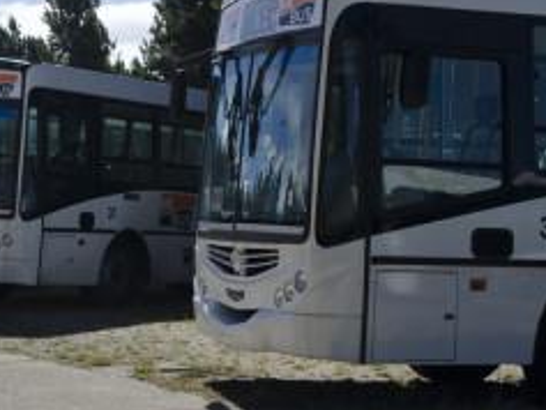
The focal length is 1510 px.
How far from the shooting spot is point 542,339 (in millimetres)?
11241

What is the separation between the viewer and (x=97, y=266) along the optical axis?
20.3 meters

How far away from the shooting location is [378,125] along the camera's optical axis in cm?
1081

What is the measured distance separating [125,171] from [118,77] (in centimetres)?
132

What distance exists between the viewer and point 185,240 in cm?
2152

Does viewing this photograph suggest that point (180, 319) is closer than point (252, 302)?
No

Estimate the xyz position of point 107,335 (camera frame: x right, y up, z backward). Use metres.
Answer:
(-1.86, -1.46, -16.79)

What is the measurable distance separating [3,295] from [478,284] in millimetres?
12927

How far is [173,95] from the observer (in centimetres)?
1320

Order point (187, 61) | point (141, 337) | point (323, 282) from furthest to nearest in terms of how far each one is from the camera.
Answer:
point (141, 337)
point (187, 61)
point (323, 282)

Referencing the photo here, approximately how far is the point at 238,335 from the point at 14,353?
4.10 meters

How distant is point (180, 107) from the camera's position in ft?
43.4

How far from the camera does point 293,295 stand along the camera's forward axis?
10.9m

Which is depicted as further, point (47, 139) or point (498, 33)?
point (47, 139)

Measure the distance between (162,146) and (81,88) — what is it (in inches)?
63.4

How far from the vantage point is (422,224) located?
10.9 metres

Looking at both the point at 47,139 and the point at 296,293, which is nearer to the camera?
the point at 296,293

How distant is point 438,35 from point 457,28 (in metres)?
0.16

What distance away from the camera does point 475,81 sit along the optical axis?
36.5ft

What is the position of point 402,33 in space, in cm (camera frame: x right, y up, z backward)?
(92, 123, -1089)

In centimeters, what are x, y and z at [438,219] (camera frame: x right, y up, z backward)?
(118, -11, -1090)

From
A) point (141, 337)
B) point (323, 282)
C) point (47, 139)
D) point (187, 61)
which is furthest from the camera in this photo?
point (47, 139)

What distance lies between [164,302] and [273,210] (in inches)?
407
